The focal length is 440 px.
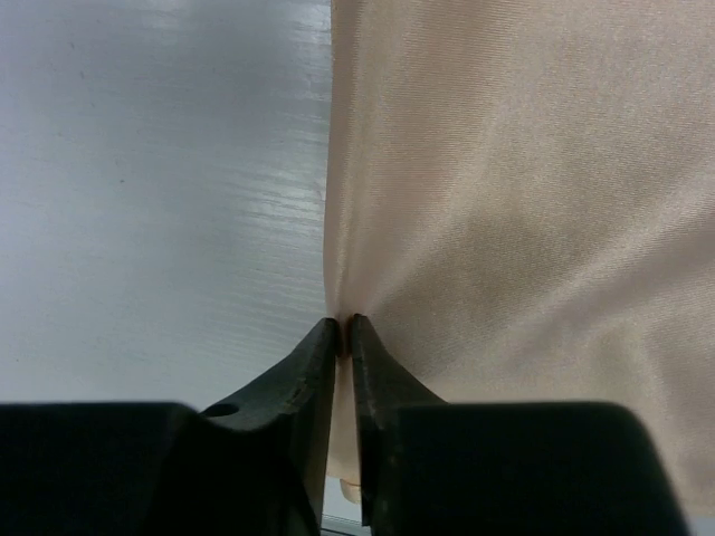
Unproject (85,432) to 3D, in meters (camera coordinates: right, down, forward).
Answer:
(-0.021, 0.013, 0.034)

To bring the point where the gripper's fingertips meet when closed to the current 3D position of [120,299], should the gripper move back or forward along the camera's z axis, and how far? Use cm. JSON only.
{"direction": "forward", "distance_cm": 2.8}

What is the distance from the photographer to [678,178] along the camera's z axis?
12.5 centimetres

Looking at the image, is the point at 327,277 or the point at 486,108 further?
the point at 327,277

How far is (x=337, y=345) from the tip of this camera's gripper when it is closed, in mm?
12

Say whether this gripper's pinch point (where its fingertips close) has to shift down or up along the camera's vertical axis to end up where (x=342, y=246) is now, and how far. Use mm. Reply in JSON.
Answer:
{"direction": "up", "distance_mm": 28}

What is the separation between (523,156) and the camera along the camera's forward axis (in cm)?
12.9

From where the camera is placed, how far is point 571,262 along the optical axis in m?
0.14

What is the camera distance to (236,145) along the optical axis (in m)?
0.14

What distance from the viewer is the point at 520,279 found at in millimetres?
144

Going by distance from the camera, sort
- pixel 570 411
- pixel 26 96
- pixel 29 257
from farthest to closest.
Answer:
1. pixel 29 257
2. pixel 26 96
3. pixel 570 411

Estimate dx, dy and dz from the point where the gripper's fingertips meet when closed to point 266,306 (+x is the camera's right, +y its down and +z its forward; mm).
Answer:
(-30, -6, 18)

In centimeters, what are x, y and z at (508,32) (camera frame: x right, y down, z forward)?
(4.1, -6.5, 11.9)

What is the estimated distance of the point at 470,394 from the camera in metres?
0.17

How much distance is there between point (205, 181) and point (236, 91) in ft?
0.11

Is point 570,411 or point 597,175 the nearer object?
point 570,411

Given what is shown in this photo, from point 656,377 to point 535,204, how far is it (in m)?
0.08

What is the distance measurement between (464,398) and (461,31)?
98 mm

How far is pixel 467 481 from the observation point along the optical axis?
0.119 ft

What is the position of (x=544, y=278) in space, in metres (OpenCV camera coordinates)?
(0.060, 0.002, 0.142)

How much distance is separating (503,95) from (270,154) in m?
0.07

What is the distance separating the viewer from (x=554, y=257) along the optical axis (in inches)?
5.47

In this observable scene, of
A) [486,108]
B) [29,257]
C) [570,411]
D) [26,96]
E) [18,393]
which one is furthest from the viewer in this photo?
[18,393]

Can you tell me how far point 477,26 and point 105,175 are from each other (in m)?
0.13

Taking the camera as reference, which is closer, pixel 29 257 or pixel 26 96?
pixel 26 96

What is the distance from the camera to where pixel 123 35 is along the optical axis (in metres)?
0.14

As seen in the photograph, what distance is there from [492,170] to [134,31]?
117 millimetres
